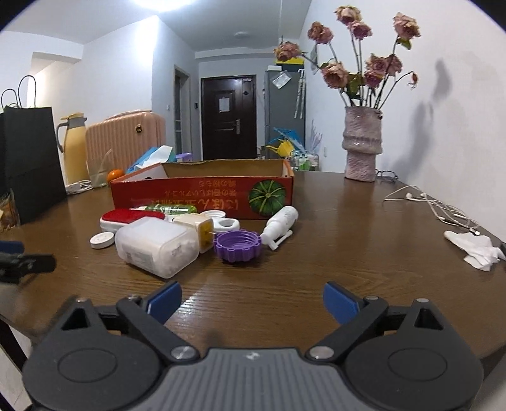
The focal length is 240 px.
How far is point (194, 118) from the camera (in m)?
4.31
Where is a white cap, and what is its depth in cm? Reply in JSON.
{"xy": [102, 240], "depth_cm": 28.7}
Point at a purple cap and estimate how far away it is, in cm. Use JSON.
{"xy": [232, 246], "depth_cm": 25.5}
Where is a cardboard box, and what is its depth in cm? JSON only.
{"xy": [246, 189], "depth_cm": 35.6}
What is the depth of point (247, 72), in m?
4.12
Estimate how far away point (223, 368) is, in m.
0.05
